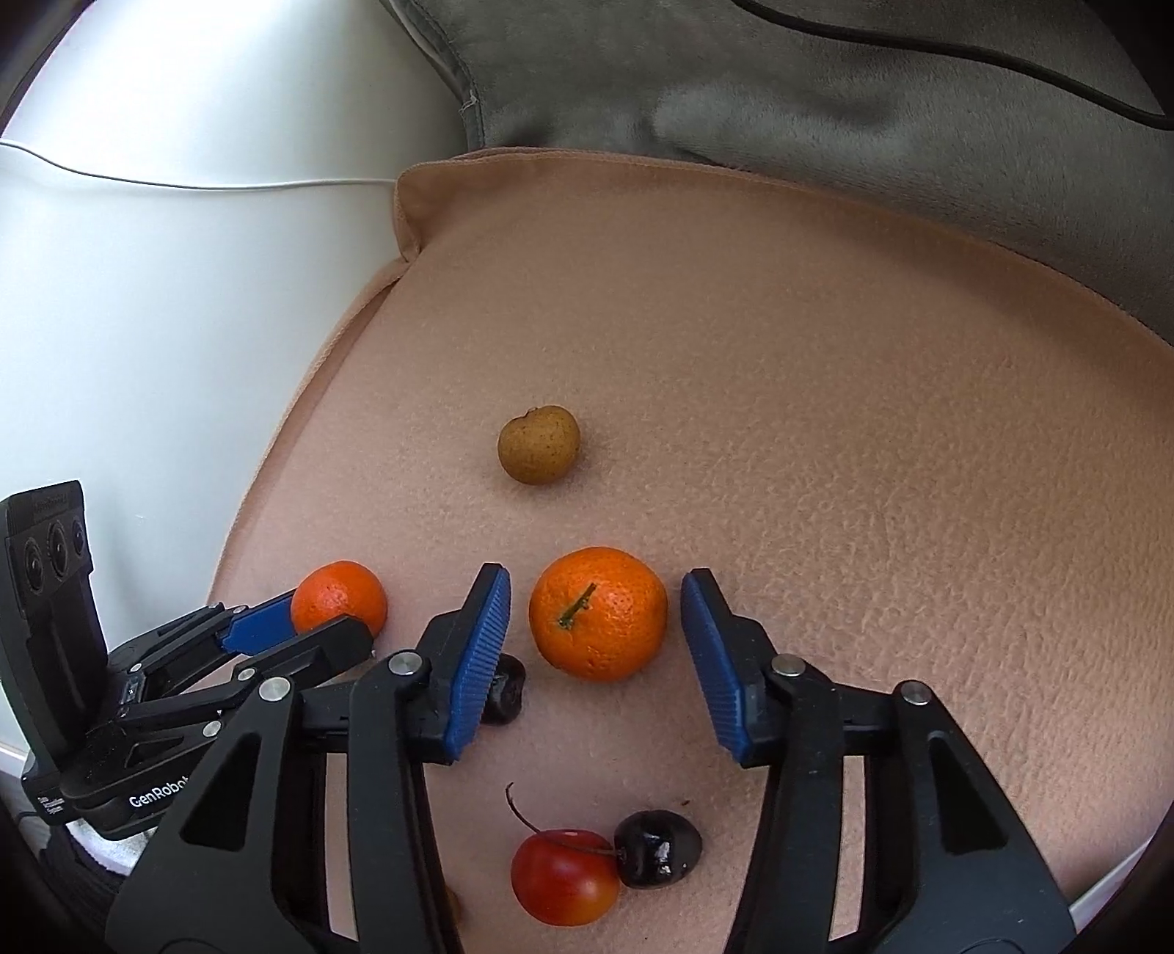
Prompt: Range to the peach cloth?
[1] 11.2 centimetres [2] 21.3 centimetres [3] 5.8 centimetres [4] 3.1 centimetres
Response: [1]

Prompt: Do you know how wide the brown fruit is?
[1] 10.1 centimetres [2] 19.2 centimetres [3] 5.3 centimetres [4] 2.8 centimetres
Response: [4]

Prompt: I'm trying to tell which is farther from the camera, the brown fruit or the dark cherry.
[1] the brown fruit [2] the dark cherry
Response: [1]

